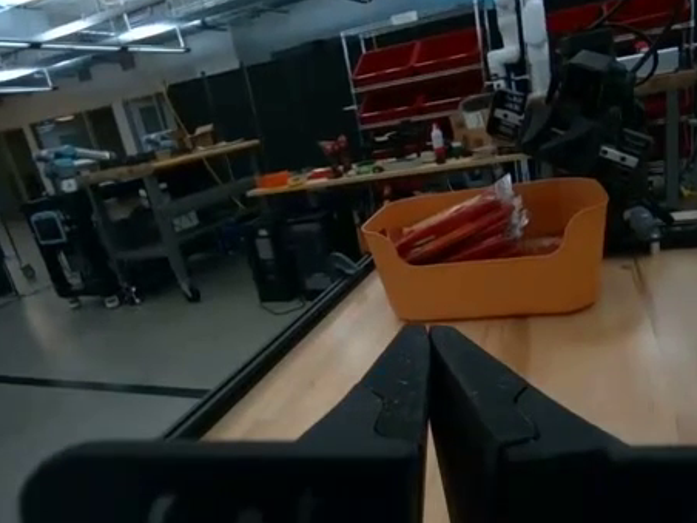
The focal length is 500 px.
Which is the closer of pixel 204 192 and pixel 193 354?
pixel 193 354

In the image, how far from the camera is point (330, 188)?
10.569ft

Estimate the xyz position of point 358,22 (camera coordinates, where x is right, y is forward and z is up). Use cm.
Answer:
(10.3, 477.0, 228.7)

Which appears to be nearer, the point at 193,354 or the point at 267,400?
the point at 267,400

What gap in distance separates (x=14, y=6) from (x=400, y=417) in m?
6.053

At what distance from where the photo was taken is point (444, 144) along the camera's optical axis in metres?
3.158

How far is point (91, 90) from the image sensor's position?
5155mm

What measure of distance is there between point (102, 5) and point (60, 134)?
1.298 m

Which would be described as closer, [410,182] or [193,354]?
[193,354]

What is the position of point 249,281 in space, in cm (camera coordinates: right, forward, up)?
(-75.6, 391.9, -15.5)

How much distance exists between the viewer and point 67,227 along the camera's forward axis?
11.973 feet

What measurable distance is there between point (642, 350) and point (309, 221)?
2.727 m

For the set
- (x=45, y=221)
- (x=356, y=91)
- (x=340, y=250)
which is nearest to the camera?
(x=340, y=250)

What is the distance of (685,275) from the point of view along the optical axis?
55.5 centimetres

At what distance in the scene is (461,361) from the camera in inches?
3.29

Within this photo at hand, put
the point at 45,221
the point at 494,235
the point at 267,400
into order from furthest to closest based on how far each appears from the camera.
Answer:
the point at 45,221 → the point at 494,235 → the point at 267,400

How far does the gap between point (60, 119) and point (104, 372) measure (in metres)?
3.340

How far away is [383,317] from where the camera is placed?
627 millimetres

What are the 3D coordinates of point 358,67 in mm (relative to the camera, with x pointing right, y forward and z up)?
(92, 4243, 1650)

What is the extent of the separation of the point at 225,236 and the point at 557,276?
387.2 cm

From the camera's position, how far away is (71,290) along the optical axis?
153.04 inches

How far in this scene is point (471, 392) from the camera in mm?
73

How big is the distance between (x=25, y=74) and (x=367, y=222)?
5.760 meters
